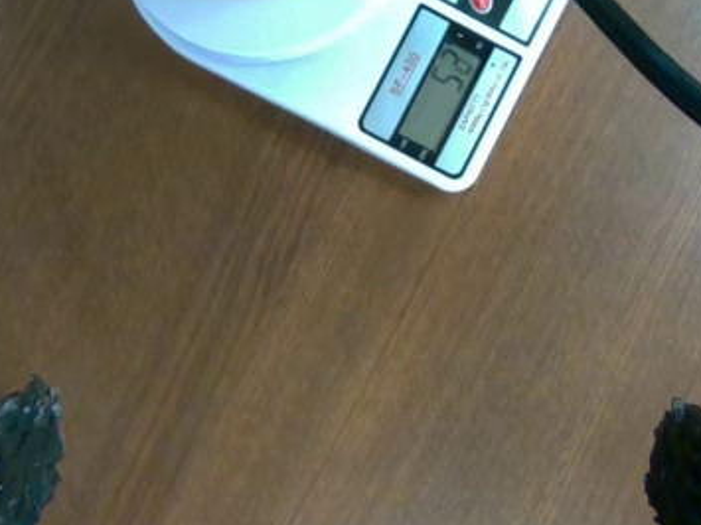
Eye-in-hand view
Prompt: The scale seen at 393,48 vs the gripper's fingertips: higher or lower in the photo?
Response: higher

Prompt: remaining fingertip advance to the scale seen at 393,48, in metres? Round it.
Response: about 0.24 metres

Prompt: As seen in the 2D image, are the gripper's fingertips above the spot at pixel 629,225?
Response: no

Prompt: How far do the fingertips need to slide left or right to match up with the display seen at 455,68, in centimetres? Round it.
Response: right: 4 centimetres

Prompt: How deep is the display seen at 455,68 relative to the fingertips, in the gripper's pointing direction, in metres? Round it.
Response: about 0.23 metres

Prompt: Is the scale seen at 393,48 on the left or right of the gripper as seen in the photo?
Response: right

